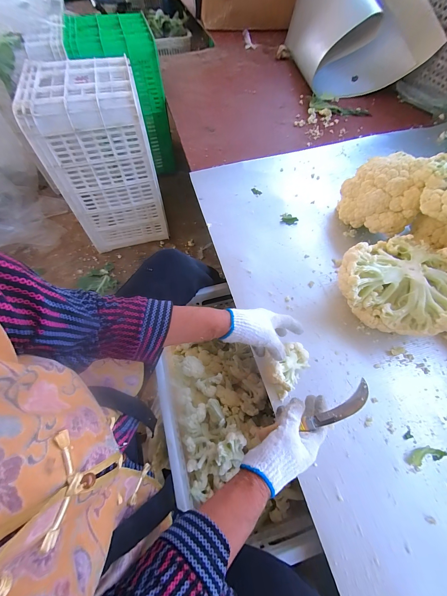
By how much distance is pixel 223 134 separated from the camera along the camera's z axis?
0.877m

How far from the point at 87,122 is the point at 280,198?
0.540m

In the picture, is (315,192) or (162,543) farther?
(315,192)

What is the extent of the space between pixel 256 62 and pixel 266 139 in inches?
25.56

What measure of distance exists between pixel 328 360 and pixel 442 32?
4.170 feet

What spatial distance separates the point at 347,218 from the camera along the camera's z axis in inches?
24.45

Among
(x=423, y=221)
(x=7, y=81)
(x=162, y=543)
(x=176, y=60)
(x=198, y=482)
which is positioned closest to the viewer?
(x=162, y=543)

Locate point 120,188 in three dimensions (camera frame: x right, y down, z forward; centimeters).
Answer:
(-33.2, -35.3, 79.7)

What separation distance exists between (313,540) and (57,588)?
391 mm

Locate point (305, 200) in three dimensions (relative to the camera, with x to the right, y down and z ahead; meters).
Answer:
(0.231, -0.275, 0.697)

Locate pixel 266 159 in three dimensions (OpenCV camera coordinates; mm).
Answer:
(134, -429, 771)

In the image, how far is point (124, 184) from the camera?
0.790 meters

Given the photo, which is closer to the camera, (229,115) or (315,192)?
(315,192)

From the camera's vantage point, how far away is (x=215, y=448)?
50.3cm

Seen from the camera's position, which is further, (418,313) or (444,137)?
(444,137)

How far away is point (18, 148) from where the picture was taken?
0.976m

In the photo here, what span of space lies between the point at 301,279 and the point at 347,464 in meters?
0.360

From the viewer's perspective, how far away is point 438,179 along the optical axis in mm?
468

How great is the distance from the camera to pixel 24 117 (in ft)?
1.925

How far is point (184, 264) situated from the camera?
53.1 cm

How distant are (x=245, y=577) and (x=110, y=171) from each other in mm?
930

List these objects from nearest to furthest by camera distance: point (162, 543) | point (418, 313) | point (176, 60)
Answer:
point (162, 543) < point (418, 313) < point (176, 60)

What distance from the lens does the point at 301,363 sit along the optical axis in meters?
0.461
